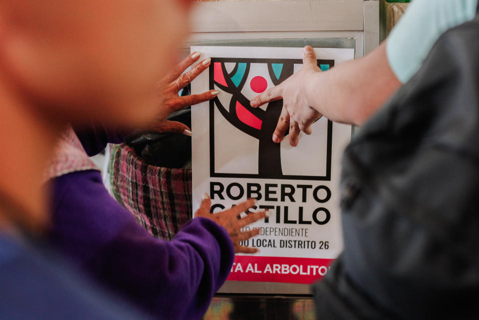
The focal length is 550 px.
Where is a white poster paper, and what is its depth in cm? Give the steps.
Pixel: (269, 164)
Endpoints: (235, 48), (303, 282)
Apparent size = √((303 − 235)² + (282 − 48)²) = 244 px
True size ≈ 49.0 cm
Depth = focal length × true size / apparent size = 550 × 49.0 / 244 = 110.5 cm
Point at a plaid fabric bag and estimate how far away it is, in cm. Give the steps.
Pixel: (150, 191)
Endpoints: (112, 154), (184, 222)
Apparent size = √((184 − 112)² + (222 − 154)²) = 99 px
True size ≈ 21.0 cm
Depth = focal length × true size / apparent size = 550 × 21.0 / 99 = 116.7 cm
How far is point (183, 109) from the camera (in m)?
1.12
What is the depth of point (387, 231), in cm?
56.1
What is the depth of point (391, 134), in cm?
57.4
